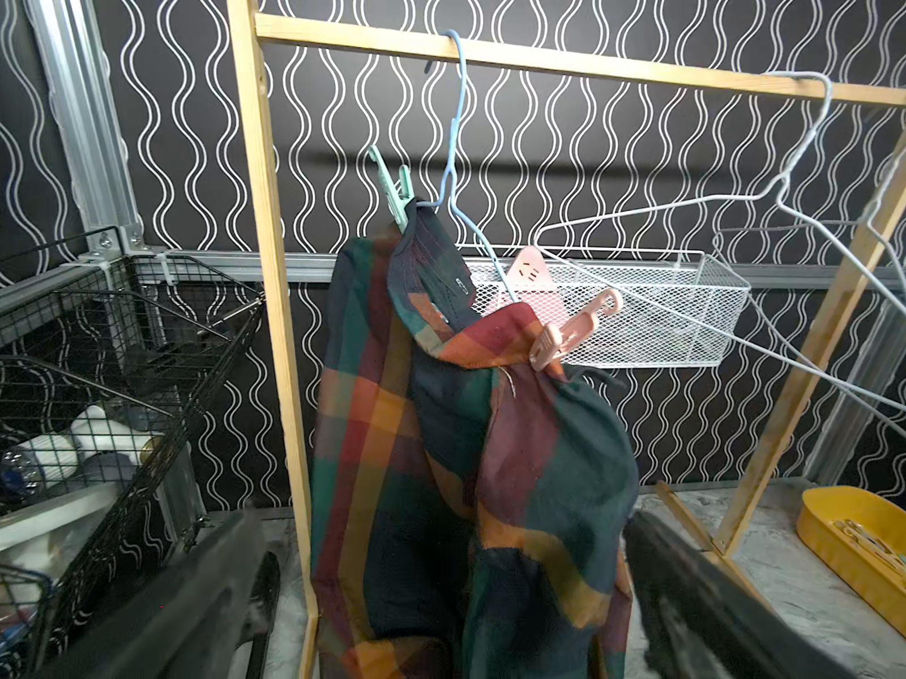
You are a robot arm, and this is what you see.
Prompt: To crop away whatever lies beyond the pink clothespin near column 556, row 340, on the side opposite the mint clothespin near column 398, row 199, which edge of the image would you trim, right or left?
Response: right

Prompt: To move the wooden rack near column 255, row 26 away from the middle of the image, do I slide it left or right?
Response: left

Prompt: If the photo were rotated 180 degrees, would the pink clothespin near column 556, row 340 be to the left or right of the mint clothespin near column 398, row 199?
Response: left

